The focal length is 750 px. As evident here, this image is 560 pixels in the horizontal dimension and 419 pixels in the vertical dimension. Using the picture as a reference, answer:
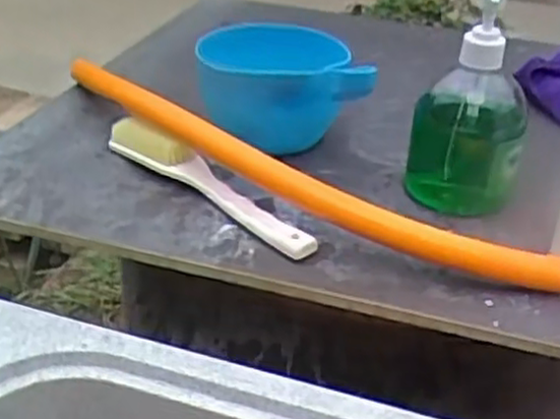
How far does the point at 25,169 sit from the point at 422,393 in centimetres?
36.7

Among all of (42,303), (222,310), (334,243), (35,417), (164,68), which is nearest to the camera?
(35,417)

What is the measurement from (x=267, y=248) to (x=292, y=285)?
4.2 centimetres

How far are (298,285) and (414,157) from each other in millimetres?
181

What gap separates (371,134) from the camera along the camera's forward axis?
72.9cm

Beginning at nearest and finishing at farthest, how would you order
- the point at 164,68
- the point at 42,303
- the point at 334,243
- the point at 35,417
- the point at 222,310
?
1. the point at 35,417
2. the point at 334,243
3. the point at 222,310
4. the point at 164,68
5. the point at 42,303

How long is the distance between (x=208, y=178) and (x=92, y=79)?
7.77 inches

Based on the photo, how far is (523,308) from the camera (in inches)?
19.66

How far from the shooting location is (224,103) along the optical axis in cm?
68.5

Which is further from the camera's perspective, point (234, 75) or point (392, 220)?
point (234, 75)

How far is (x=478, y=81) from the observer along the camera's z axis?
58.0 centimetres

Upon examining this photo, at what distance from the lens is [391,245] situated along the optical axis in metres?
0.519

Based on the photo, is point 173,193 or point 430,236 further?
point 173,193

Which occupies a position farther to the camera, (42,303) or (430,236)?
(42,303)

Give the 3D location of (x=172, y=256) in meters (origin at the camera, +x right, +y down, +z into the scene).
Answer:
(-0.075, 0.033, 0.527)

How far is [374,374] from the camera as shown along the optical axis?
0.588m

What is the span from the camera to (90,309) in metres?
1.150

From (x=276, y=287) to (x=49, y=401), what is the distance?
0.167m

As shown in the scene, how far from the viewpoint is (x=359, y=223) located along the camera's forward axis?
0.517 m

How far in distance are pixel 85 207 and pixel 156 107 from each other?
10.1cm

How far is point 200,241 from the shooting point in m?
0.545

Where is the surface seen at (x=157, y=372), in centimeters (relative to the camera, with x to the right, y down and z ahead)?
(-8.0, 10.7, 49.1)

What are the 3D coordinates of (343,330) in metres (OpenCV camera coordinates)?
(0.048, 0.092, 0.574)
